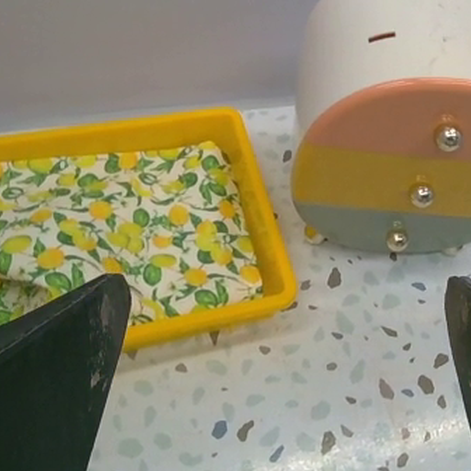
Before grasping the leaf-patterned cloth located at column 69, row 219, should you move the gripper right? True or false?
false
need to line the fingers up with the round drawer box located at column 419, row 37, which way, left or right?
right
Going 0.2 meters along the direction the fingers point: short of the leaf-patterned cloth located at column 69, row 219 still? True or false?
true
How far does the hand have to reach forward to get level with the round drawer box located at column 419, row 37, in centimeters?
30.2 centimeters
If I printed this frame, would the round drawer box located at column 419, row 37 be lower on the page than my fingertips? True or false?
false
